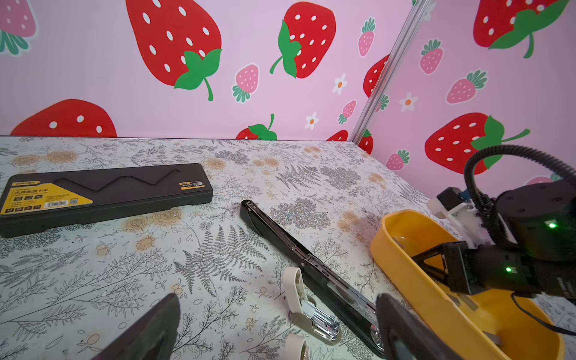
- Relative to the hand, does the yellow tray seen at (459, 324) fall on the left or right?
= right
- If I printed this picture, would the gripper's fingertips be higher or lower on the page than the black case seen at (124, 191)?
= Lower.
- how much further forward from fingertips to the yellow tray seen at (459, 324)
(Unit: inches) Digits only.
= 3.7
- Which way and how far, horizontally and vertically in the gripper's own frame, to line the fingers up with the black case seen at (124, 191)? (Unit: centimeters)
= left by 23.0, down by 5.2
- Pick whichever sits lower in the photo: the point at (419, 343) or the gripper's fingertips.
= The point at (419, 343).
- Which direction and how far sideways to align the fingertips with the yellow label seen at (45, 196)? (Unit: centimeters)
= left by 30.2
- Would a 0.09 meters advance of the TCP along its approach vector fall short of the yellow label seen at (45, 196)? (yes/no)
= Yes.
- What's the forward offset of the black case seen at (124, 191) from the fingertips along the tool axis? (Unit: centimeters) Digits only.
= 21.1
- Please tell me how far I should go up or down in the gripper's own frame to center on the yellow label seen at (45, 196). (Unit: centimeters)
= down by 3.7
